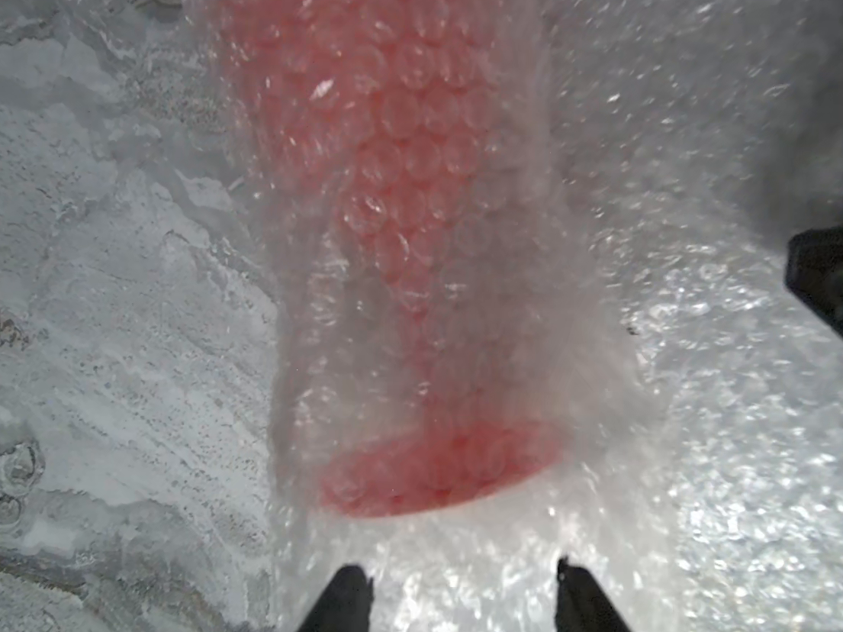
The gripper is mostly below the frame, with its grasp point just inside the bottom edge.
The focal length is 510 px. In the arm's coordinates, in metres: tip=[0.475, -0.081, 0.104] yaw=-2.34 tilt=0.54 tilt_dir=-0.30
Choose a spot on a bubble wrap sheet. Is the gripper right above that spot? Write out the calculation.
Bubble wrap sheet: pixel (814, 473)
Going straight down, the gripper lands at: (533, 467)
Gap right in the picture ≈ 0.087 m
Gap up in the picture ≈ 0.004 m
Picture right, in the arm's axes = (cos(yaw), sin(yaw)) = (cos(-2.34), sin(-2.34)) = (-0.696, -0.718)
Picture up, in the arm's axes = (-sin(yaw), cos(yaw)) = (0.718, -0.696)
Move = gap right × picture right + gap up × picture up = 0.087 × (-0.696, -0.718) + 0.004 × (0.718, -0.696) = (-0.058, -0.065) m
Goal = tip + move = (0.475, -0.081) + (-0.058, -0.065) = (0.417, -0.146) m
Length of the move = √((-0.058)² + (-0.065)²) = 0.087 m
Lined up (within 0.02 m)? 0.087 ≥ 0.02, so no
